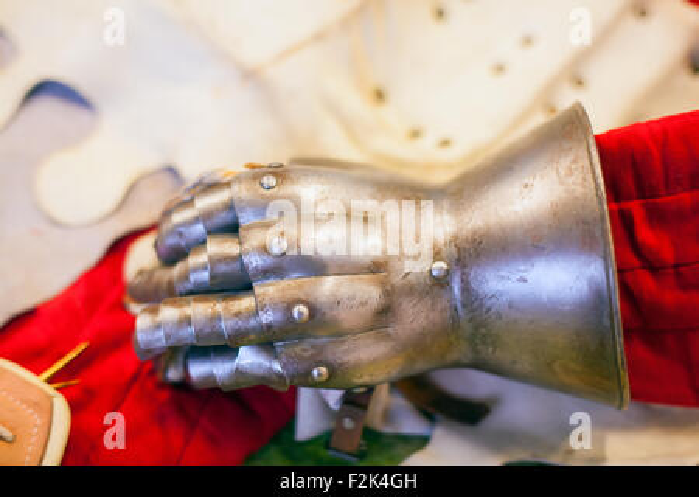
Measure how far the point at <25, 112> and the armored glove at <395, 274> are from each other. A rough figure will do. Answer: about 0.34 m
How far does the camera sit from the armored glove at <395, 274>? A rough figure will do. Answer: about 0.47 m
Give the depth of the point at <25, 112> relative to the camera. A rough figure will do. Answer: about 0.61 m
